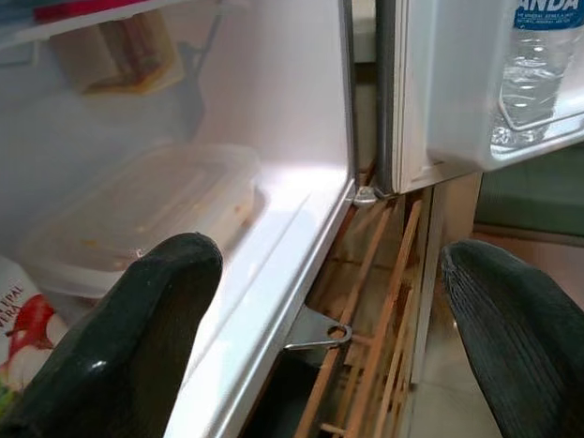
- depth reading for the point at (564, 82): 333 mm.
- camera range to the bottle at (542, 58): 316 mm.
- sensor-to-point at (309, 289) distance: 336 mm.
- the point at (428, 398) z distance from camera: 873 mm.
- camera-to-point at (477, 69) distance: 304 mm.
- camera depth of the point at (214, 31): 369 mm.
